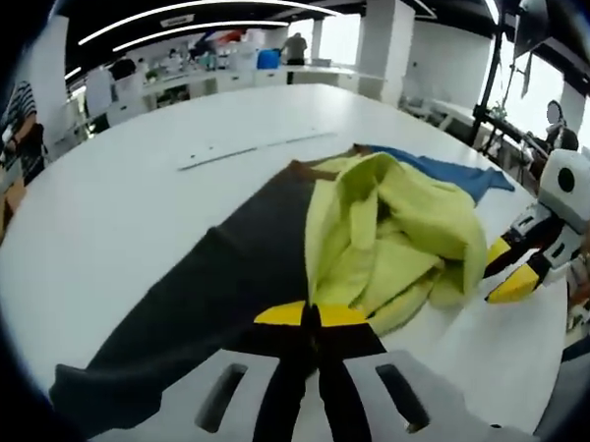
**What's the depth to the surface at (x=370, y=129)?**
41.8 centimeters

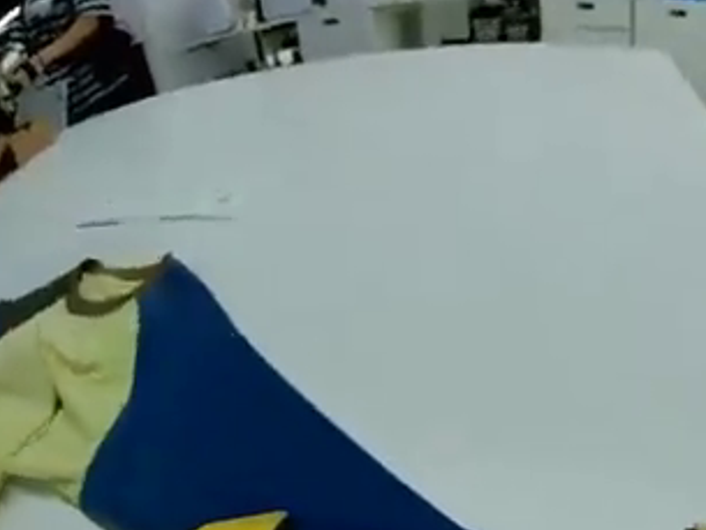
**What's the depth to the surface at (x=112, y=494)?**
21.8 centimeters

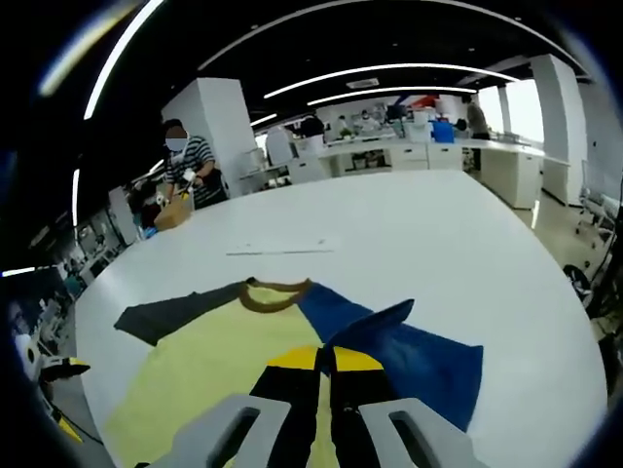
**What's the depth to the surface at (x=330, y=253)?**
39.2 centimeters

